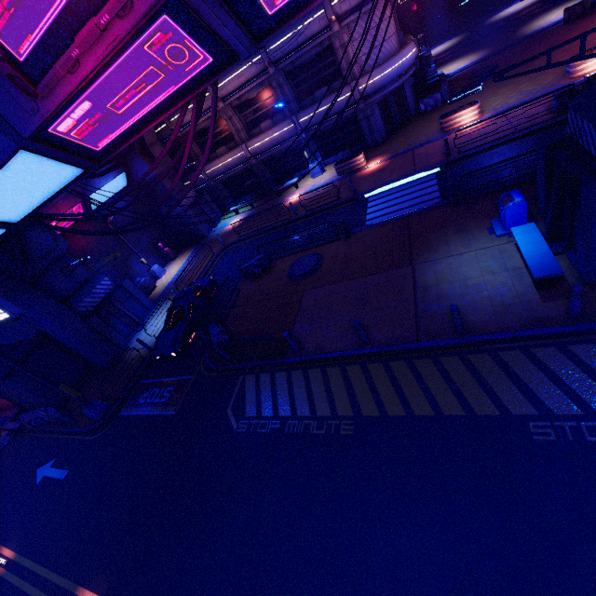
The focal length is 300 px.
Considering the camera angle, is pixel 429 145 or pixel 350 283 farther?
pixel 429 145

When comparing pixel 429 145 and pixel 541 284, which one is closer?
pixel 541 284

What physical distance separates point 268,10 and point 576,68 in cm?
2033

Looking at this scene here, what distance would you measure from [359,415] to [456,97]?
8.71 m

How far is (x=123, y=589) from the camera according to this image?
8516mm

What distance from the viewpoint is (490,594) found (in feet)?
17.4

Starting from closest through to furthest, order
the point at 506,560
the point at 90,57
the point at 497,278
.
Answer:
the point at 90,57, the point at 506,560, the point at 497,278

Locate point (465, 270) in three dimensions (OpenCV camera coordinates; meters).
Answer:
(5.86, -0.96, 10.45)

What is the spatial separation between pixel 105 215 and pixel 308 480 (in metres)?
9.90

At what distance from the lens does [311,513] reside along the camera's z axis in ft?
24.9

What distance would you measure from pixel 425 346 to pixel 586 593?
5.49m

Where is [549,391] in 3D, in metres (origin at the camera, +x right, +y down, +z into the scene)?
(5.90, 2.19, 6.98)

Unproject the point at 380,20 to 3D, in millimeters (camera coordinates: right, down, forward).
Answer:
(1502, -5065, 5430)

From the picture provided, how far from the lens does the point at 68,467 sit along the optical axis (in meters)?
13.8

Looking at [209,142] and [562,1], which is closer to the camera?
[209,142]

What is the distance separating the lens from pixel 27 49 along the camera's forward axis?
470 cm

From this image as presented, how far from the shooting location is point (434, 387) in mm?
8312

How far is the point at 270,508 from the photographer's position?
26.7ft

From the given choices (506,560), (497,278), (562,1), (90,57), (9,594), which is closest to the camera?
(90,57)

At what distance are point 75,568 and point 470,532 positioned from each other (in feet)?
39.8

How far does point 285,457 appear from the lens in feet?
29.5

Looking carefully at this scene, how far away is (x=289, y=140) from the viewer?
24.4 metres

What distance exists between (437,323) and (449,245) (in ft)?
12.9
